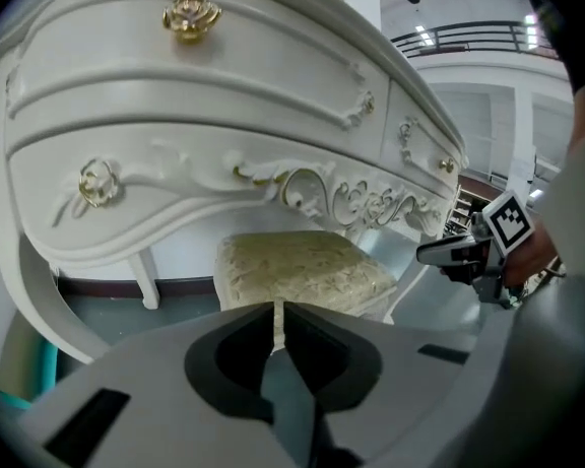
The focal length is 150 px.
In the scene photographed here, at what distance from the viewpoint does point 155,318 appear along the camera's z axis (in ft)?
1.463

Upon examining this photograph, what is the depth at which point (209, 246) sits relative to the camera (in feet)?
1.732

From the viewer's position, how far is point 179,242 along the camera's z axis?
0.460 metres

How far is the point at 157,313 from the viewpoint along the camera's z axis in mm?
469

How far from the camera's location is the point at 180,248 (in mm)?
475

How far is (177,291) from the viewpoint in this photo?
561 millimetres

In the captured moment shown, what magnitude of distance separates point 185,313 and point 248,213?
1.648 feet

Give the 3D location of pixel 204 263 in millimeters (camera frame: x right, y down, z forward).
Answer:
(-354, 122, 560)

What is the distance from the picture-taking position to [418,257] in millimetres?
222

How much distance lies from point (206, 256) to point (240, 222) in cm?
19.5

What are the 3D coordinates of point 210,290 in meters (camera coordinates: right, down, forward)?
(-0.381, 0.272, 0.642)

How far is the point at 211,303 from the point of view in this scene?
24.08 inches
